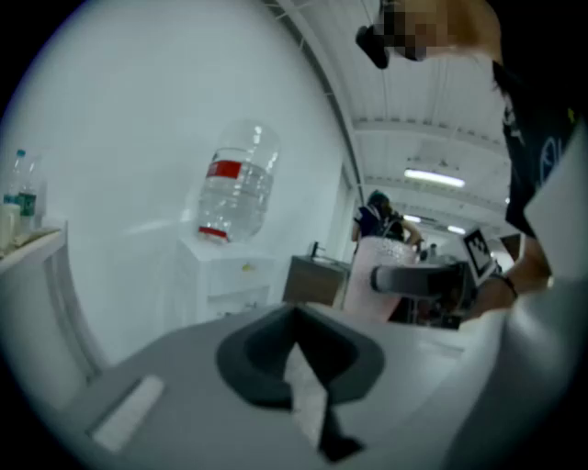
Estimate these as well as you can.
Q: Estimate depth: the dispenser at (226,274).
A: The dispenser at (226,274) sits about 36.5cm away.
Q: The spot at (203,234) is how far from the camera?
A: 41.4cm or so.
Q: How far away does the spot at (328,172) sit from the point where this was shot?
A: Roughly 172.9cm.
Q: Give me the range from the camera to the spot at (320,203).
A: It's 166.3cm away.
